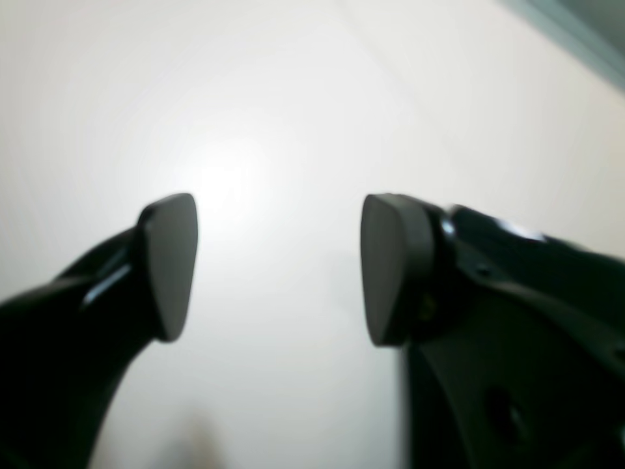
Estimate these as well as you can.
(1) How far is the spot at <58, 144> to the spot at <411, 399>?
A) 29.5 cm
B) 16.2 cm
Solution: A
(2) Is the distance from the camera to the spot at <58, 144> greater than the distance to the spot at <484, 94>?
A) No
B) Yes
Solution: A
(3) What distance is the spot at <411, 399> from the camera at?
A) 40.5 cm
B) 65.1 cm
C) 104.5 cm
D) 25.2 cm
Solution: D
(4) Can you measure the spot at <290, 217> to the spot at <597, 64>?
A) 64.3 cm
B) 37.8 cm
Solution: A
